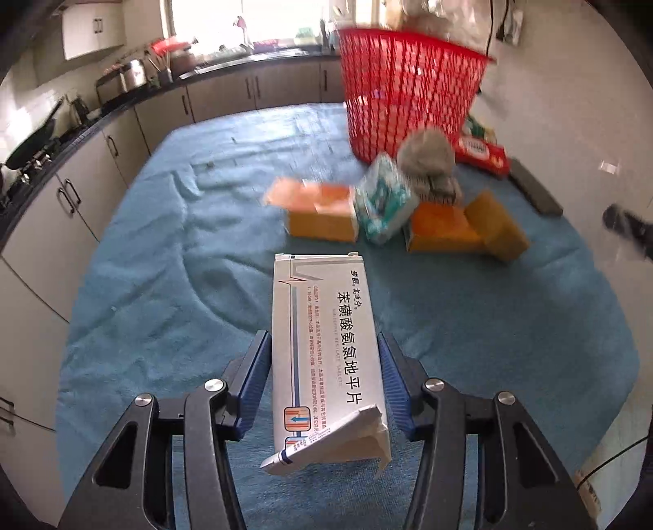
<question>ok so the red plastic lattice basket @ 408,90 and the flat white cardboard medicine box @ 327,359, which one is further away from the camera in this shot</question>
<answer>The red plastic lattice basket, it's more distant.</answer>
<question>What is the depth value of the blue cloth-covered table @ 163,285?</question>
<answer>About 185 millimeters from the camera.</answer>
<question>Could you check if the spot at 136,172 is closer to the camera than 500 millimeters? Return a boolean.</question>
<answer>false</answer>
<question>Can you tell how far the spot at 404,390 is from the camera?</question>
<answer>Depth: 79 millimeters.</answer>
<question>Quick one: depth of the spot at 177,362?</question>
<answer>Roughly 147 millimeters.</answer>
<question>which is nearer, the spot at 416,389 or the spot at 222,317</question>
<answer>The spot at 416,389 is closer.</answer>
